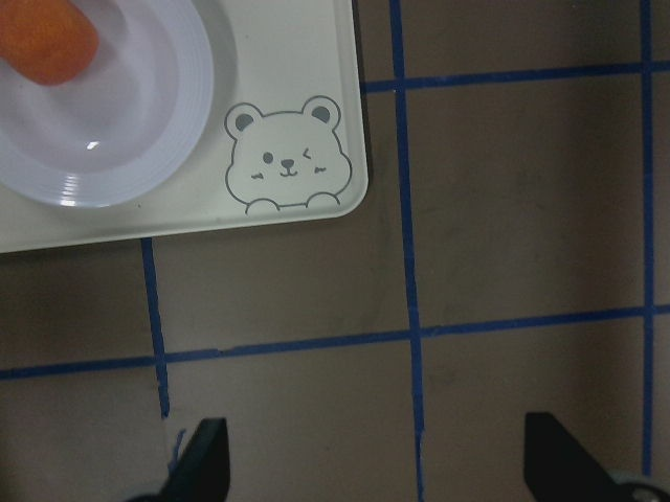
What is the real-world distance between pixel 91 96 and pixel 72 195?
8.9cm

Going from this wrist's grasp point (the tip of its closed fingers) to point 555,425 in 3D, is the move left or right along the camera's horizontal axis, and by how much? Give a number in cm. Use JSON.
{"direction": "right", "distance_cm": 4.9}

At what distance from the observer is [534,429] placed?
0.139 meters

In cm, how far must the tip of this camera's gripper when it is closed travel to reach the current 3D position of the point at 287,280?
30.6

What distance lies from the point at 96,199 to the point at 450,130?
0.330 meters

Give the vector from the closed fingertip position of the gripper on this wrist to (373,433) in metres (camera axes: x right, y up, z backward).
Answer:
(0.021, -0.126, -0.323)

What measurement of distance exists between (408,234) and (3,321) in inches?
15.06

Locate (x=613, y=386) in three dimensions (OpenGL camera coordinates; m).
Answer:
(0.279, -0.142, -0.493)

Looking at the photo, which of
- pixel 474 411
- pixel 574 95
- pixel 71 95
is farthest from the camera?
pixel 474 411

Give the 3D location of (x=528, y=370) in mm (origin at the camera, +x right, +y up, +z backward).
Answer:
(188, -124, -485)

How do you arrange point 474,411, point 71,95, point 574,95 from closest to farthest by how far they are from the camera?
point 71,95
point 574,95
point 474,411

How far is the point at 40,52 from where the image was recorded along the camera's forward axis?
0.362 metres

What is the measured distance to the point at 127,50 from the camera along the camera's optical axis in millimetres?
424

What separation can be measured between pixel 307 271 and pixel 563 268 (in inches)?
9.89

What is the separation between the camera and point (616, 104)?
0.459 metres

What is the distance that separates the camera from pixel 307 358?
468 mm

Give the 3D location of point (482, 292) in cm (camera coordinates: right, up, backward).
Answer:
(13.7, -4.4, -47.3)

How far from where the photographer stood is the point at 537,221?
1.535ft

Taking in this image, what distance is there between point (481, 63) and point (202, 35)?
252 millimetres

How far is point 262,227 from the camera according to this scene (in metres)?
0.451

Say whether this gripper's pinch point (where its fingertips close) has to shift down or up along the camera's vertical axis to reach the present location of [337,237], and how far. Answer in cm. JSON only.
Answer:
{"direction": "up", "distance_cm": 6.9}

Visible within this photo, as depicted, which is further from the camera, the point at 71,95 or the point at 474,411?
the point at 474,411

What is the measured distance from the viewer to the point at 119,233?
44.1 centimetres

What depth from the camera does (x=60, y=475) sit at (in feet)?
1.505

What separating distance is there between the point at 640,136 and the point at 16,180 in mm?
580

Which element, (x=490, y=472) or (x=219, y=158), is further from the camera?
(x=490, y=472)

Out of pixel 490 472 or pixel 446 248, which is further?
pixel 490 472
